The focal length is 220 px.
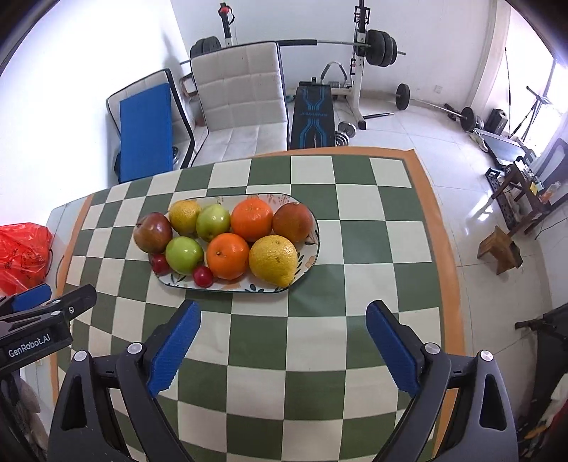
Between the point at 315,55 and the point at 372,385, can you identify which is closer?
the point at 372,385

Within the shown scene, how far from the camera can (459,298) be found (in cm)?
26.1

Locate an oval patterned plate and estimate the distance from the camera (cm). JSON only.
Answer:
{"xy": [305, 262], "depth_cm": 29.7}

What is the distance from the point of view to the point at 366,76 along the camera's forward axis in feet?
5.153

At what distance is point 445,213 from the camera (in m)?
1.142

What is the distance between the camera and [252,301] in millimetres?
303

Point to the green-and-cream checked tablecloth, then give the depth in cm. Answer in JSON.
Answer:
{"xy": [320, 338], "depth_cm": 27.2}

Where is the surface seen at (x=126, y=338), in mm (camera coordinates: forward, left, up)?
(284, 274, -170)

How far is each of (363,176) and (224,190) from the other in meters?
0.263

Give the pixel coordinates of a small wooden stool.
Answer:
[499, 249]

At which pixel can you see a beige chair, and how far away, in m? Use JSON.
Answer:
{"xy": [241, 103], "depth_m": 0.857}

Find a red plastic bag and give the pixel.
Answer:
[23,256]

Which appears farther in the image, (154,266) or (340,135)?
(340,135)

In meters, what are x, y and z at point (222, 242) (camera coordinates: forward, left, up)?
(0.281, 0.079, -0.001)

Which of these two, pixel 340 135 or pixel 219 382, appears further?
pixel 340 135

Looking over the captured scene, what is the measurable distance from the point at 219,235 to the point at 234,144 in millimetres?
752

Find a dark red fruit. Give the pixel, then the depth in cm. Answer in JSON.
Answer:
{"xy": [292, 222], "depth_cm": 28.4}

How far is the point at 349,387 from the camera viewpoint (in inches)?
9.31

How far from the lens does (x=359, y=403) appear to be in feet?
0.732

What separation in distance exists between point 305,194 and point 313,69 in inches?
73.62

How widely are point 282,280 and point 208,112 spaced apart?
97.9 centimetres

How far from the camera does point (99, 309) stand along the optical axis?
1.014 ft

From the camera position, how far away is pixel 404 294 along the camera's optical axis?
0.283m
